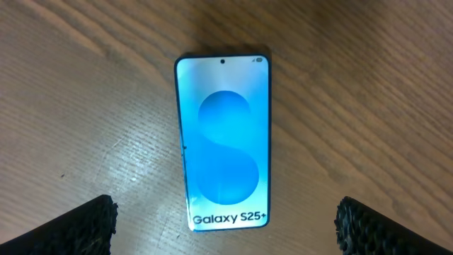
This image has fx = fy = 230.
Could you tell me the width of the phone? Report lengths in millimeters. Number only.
76
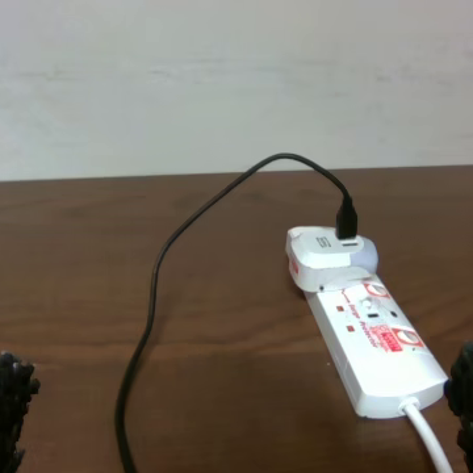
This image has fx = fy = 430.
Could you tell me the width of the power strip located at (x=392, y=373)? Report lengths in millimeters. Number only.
64
